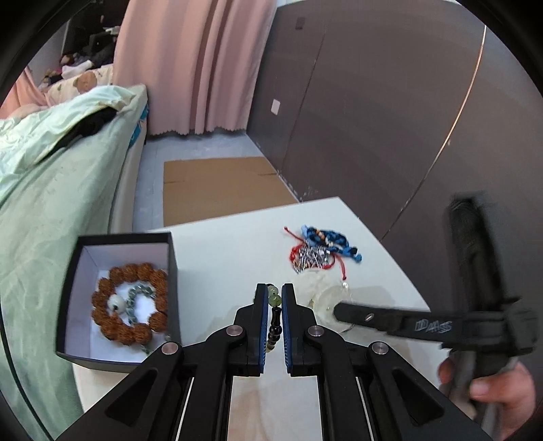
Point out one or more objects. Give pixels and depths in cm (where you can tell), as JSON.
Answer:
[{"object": "open black box", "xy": [173, 282]}, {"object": "brown bead bracelet", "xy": [131, 305]}, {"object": "green cover", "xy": [51, 204]}, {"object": "white table", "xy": [238, 258], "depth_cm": 24.1}]

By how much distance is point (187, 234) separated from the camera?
0.246m

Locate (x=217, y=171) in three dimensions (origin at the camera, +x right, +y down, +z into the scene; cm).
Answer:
(-31.9, -37.1, 113.4)

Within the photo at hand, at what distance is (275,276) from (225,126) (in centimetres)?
155.0

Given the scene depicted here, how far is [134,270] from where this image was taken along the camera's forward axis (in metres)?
0.176

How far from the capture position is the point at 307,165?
986 millimetres

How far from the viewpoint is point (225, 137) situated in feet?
4.897

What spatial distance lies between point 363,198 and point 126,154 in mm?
946

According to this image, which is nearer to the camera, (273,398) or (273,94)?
(273,398)

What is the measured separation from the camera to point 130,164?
642 millimetres

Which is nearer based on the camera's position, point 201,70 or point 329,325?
point 329,325

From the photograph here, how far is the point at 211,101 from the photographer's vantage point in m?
1.216

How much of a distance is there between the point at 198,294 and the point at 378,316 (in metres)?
0.167

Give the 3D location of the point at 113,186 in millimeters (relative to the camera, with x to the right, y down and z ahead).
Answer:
(-408, -128, 409)

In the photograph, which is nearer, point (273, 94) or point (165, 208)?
point (165, 208)

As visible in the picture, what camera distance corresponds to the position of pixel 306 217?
1.037 ft

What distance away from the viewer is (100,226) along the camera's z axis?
11.72 inches

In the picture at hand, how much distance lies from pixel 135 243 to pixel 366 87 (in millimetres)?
841
